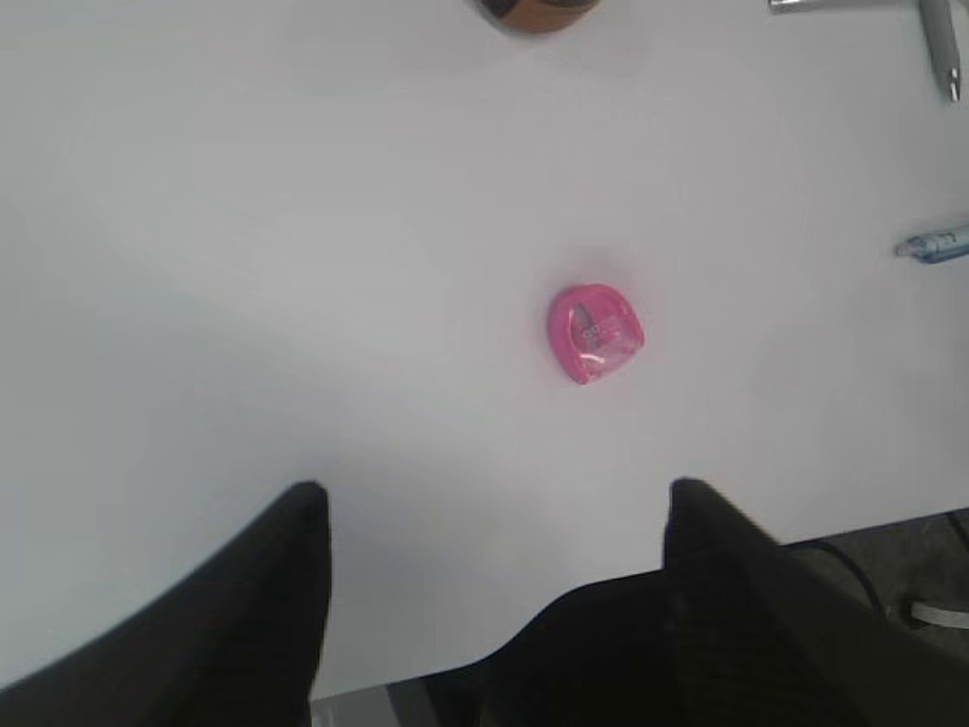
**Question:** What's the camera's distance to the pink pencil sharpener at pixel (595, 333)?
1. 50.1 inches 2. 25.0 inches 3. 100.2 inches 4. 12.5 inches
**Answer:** 4

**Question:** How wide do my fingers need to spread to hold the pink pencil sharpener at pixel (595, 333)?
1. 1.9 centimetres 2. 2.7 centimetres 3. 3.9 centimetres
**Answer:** 3

